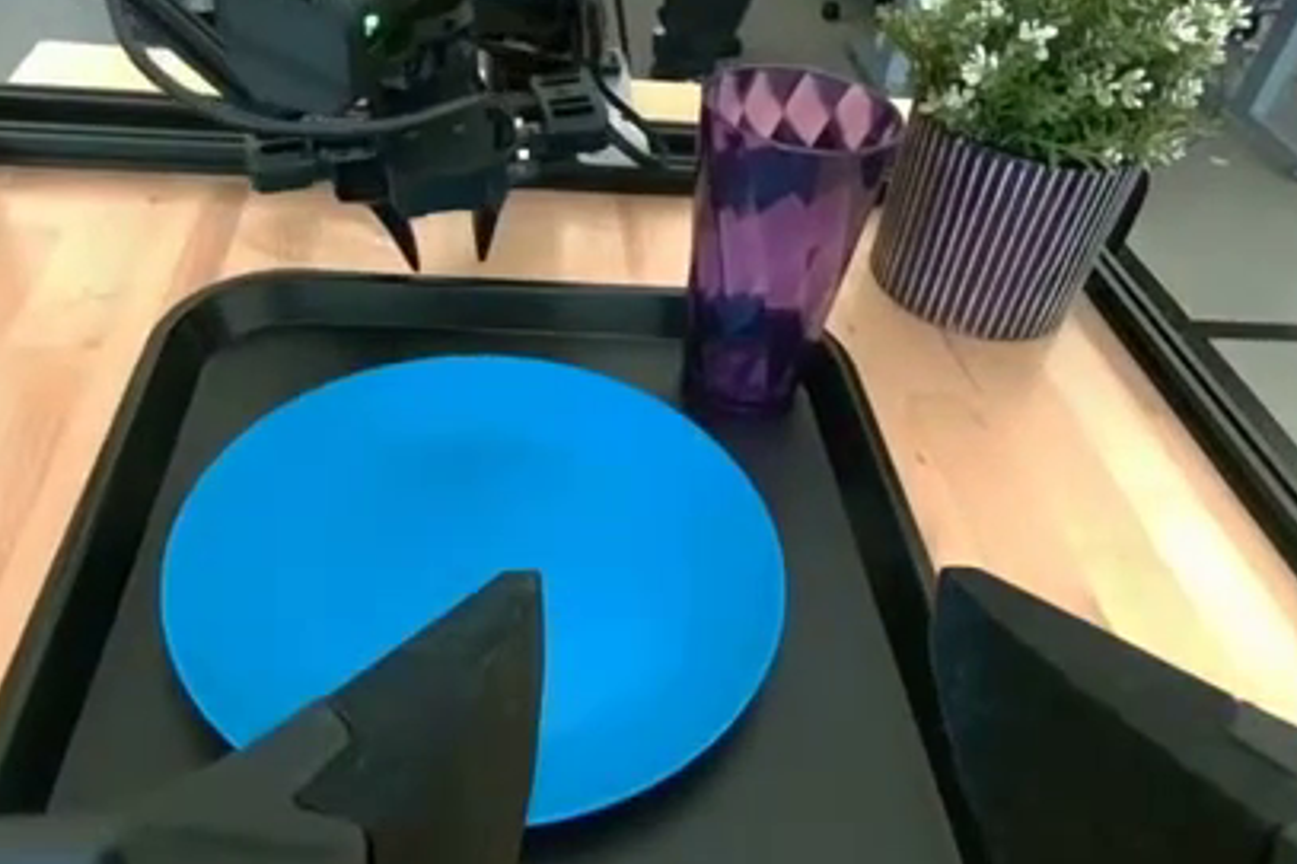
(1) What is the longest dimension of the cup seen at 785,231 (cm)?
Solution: approx. 15.8 centimetres
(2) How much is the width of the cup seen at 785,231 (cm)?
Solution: approx. 7.2 centimetres
